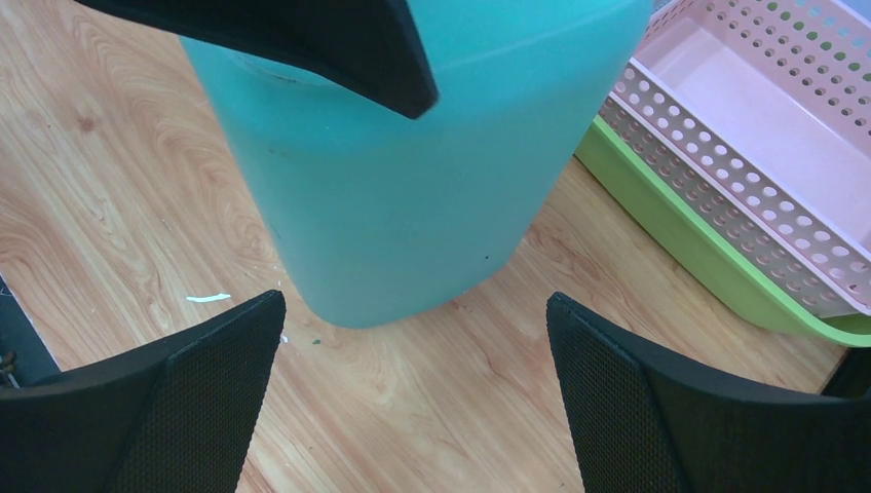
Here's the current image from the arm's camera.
**Question:** Quick question: the teal container at <401, 199> or the green tray at <709, 257>, which is closer to the gripper's fingertips?
a) the teal container b) the green tray
**Answer:** a) the teal container

**Question:** Horizontally, does moving the gripper right lead toward the pink basket at <735, 107>?
a) No b) Yes
**Answer:** b) Yes

**Question:** Is the pink basket at <735, 107> a place that the teal container at <401, 199> reaches by moving closer to the camera or farther from the camera?
a) farther b) closer
**Answer:** a) farther

**Question:** Hey, in this wrist-cam shot, is the pink basket at <735, 107> down or up from the teal container at <401, 199>?
a) down b) up
**Answer:** b) up

